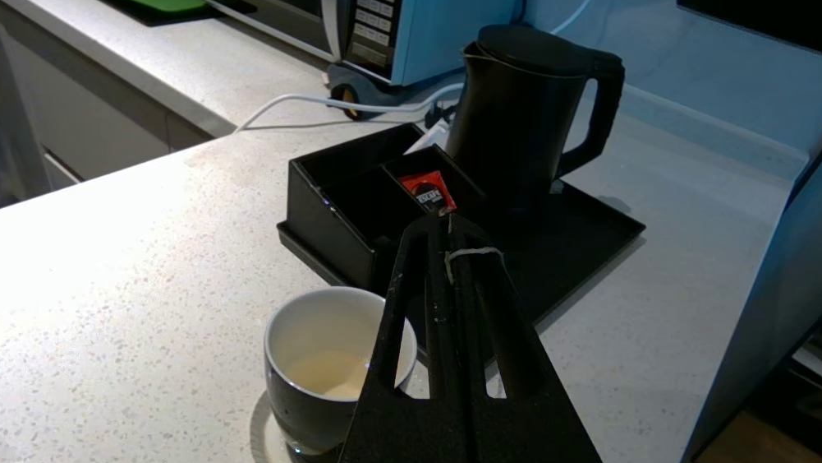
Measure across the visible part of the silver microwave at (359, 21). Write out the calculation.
True size ~ 46.1 cm
Opposite edges: (242, 21), (508, 21)
Apparent size = 508 - 242 = 266 px
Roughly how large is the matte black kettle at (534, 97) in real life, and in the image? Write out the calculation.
True size ~ 17.8 cm
Opposite edges: (503, 205), (553, 35)
Apparent size = sqrt((553 - 503)**2 + (205 - 35)**2) = 177 px
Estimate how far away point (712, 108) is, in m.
0.890
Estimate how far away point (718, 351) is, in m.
0.502
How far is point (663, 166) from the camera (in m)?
0.783
